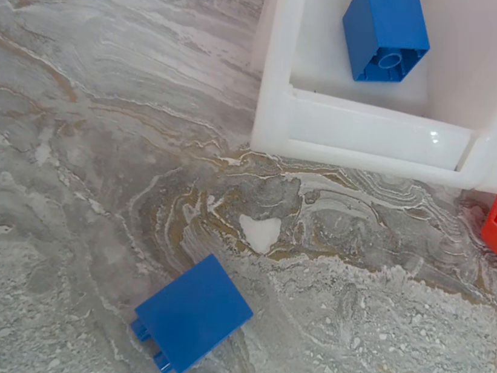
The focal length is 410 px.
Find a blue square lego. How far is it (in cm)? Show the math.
Pixel: (199, 309)
Endpoints: (167, 285), (213, 349)
Size in pixels = sqrt((213 - 167)^2 + (349 - 285)^2) = 79 px
Actual size: about 3.2 cm
Depth = focal length * actual size / size in pixels = 410 * 3.2 / 79 = 16.6 cm
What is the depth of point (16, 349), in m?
0.16
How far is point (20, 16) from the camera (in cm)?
19.0
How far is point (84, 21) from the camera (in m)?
0.20
